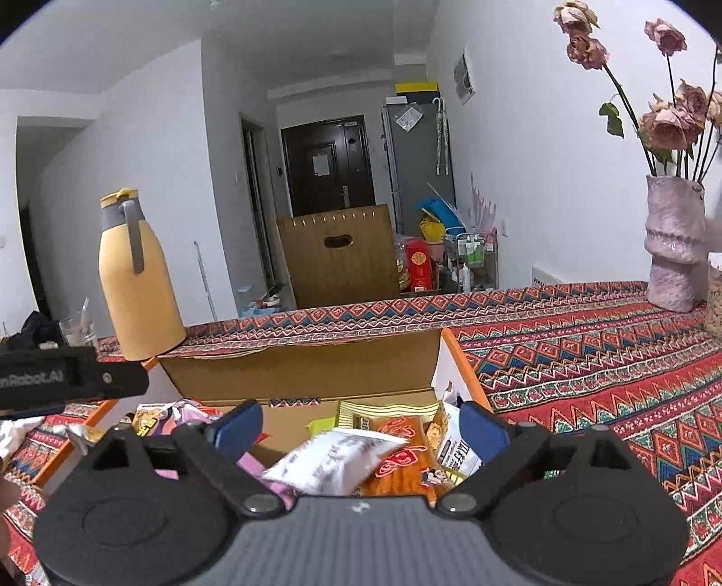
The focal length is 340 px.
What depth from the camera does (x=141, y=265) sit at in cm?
47.8

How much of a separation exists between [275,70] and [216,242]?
8.179ft

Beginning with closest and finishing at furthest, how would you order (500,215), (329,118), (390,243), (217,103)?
(390,243) < (500,215) < (217,103) < (329,118)

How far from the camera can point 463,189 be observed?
245.5 cm

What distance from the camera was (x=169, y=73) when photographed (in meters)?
1.97

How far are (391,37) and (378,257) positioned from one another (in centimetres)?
305.7

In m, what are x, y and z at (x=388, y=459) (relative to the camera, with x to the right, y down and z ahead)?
(0.016, 0.084, 0.200)

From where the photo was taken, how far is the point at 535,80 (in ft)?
3.05

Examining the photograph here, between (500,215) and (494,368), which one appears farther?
(500,215)

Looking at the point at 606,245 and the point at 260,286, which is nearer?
the point at 606,245

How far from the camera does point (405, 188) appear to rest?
2.80 metres

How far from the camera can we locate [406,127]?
2.59 metres

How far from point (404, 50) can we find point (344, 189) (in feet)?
7.27

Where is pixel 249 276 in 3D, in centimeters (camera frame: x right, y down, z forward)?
(-110.4, -47.3, 314.7)

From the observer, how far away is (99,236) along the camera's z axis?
100.05 inches

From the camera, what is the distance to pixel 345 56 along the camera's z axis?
3.05 m

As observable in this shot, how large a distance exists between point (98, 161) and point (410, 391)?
3684 millimetres

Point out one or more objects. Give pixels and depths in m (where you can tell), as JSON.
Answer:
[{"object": "orange packet", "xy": [401, 467], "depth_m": 0.189}, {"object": "box", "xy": [297, 366], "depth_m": 0.338}, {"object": "blurred white packet", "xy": [333, 461]}, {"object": "jar", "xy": [715, 298]}]
